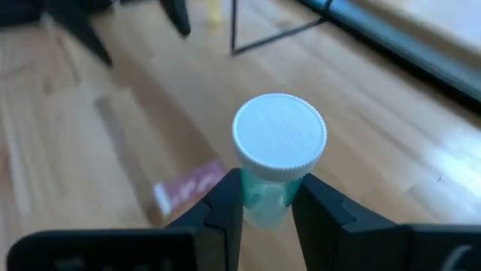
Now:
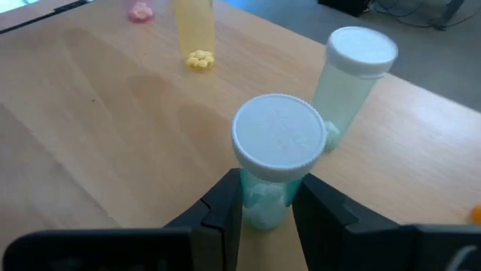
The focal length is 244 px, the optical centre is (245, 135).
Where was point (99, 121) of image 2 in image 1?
out of view
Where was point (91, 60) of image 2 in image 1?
out of view
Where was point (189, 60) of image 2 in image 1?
out of view
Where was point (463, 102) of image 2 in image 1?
out of view
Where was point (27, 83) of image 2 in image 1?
out of view
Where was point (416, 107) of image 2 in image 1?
out of view
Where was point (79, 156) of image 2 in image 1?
out of view
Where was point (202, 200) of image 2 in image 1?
on the gripper
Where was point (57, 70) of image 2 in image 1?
out of view
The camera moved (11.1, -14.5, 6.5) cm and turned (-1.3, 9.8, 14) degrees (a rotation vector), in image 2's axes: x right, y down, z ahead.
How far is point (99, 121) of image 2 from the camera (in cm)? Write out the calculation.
Match in image 1: out of view, so can't triangulate
Depth by eye: about 14.3 cm
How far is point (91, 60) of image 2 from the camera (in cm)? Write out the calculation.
Match in image 1: out of view, so can't triangulate
Depth by eye: about 17.6 cm
